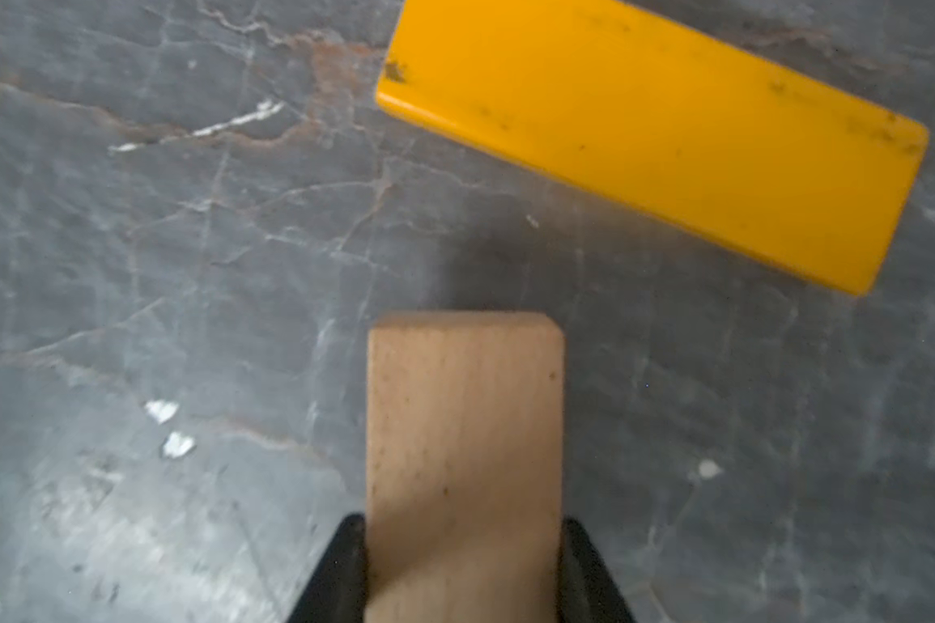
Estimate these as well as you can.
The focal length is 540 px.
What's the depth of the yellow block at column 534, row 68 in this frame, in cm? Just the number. 8.9
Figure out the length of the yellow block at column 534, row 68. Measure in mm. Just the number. 87
